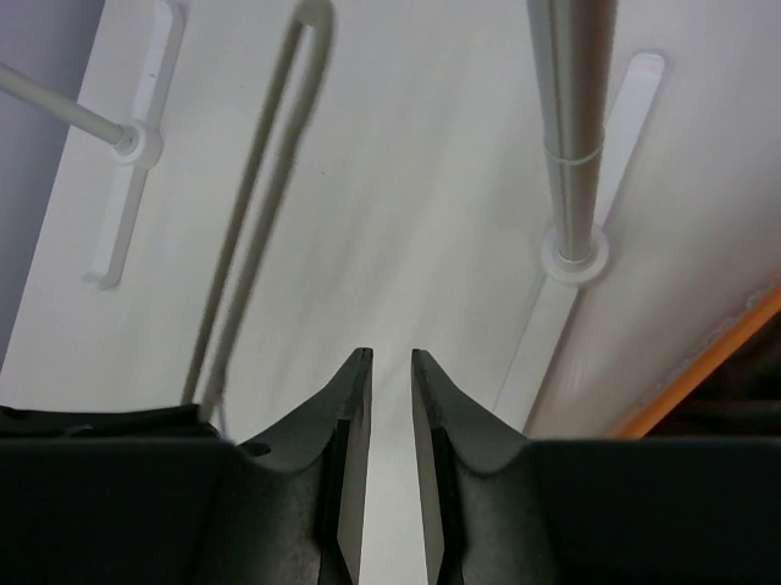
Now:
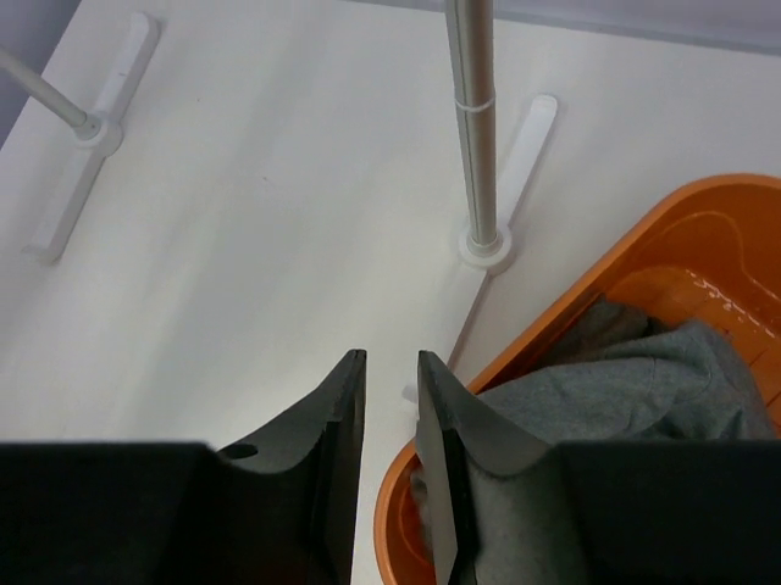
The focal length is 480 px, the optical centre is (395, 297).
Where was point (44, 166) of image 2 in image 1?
[91, 184]
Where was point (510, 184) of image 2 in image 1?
[608, 177]
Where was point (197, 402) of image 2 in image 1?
hidden
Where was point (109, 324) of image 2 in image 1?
[173, 352]
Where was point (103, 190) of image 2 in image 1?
[150, 207]
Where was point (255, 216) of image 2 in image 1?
[308, 227]
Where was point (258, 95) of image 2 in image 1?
[297, 84]
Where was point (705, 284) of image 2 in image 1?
out of view
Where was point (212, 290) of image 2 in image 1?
[271, 313]
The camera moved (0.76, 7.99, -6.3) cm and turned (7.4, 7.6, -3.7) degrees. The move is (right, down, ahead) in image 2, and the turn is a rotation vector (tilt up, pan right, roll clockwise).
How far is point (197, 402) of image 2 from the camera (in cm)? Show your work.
Same point in image 1: hidden, so can't triangulate
Depth ≈ 52.0 cm
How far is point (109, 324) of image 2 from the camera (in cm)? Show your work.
Same point in image 1: (173, 352)
Lens distortion: small
Corrected for the turn = (173, 352) rotated by (-7.4, -7.6, 3.7) degrees = (78, 405)
Disparity in y = 405 − 324 = 81 px
Pixels from centre = 405 − 297 = 108 px
Depth = (focal length × move down − pixels from centre × move ahead) / disparity = (480 × 7.99 − 108 × (-6.3)) / 81 = (3835.2 − (-680.4)) / 81 = 4515.6 / 81 = 55.7 cm
